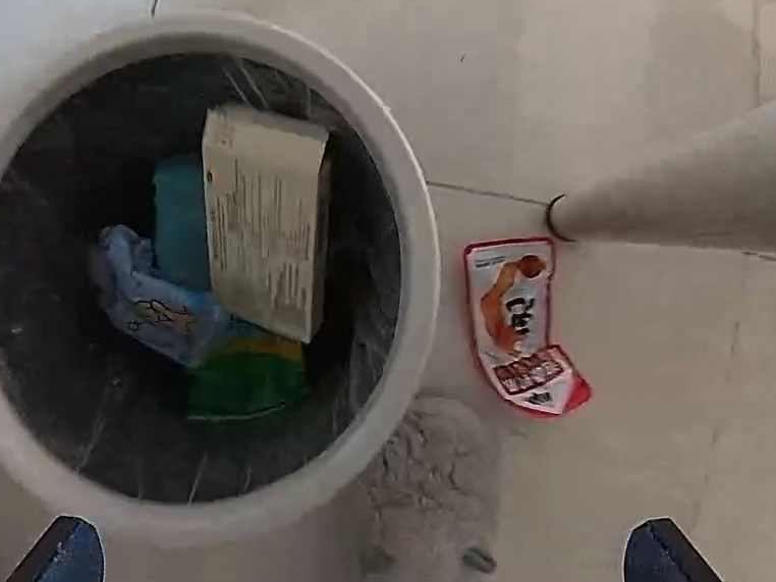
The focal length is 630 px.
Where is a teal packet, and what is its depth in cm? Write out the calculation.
Location: (178, 221)
Opposite edges: (174, 156), (182, 287)
Size in pixels = √((182 − 174)² + (287 − 156)²) = 131 px
Real size ≈ 8.7 cm
Depth = focal length × real size ÷ size in pixels = 630 × 8.7 ÷ 131 = 41.8 cm
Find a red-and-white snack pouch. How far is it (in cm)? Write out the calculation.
Location: (520, 323)
Opposite edges: (502, 239), (538, 416)
Size in pixels = √((538 − 502)² + (416 − 239)²) = 181 px
Real size ≈ 15.7 cm
Depth = focal length × real size ÷ size in pixels = 630 × 15.7 ÷ 181 = 54.6 cm
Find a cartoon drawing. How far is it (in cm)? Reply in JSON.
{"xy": [153, 308], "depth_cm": 39.3}
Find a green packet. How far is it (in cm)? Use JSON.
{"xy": [245, 379], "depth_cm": 42.7}
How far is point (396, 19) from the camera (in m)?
0.513
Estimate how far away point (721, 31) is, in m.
0.492
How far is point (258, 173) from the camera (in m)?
0.340
